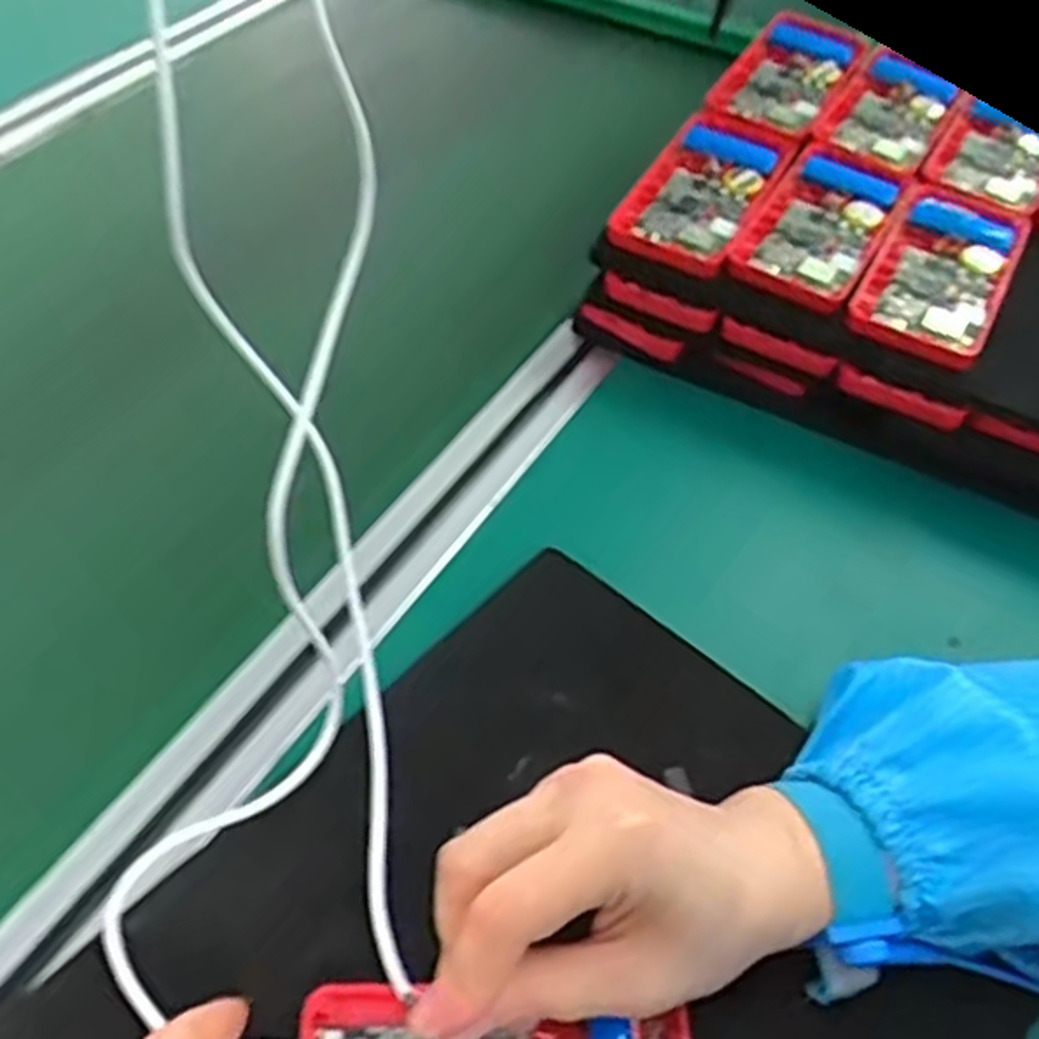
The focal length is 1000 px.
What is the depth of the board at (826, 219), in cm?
50.7
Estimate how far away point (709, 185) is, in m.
0.515
